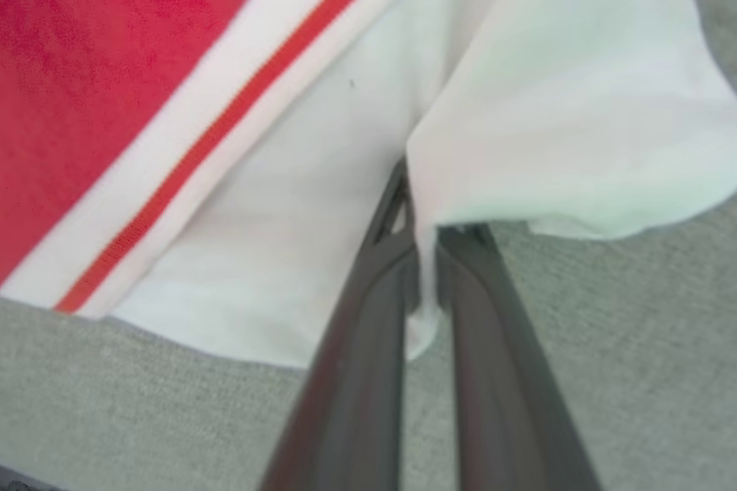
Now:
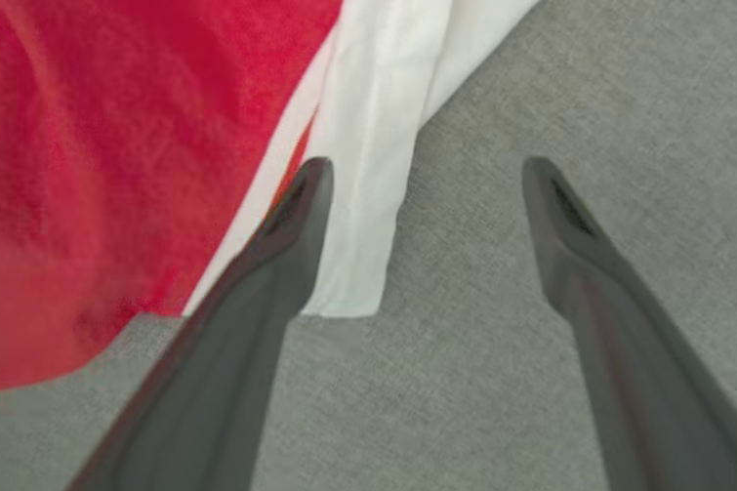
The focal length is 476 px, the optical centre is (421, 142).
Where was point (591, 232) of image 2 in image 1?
on the gripper
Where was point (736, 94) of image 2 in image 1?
out of view
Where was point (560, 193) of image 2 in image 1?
on the gripper
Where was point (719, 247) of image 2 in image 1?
out of view
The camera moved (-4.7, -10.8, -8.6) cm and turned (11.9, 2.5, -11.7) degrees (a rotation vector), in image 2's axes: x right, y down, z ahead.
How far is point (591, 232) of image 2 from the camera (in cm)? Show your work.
Same point in image 1: it moves with the camera, so can't triangulate
Depth ~ 8.2 cm
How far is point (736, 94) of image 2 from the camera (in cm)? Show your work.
Same point in image 1: out of view, so can't triangulate
Depth ~ 16.4 cm
